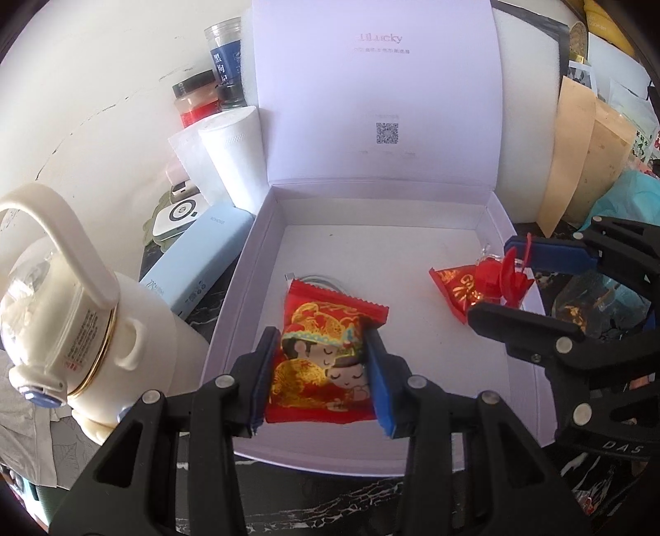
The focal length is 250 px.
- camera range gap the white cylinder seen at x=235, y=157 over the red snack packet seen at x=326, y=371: 4.2 inches
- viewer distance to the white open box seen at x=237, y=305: 6.8 inches
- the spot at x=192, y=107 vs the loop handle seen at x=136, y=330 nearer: The loop handle seen at x=136, y=330
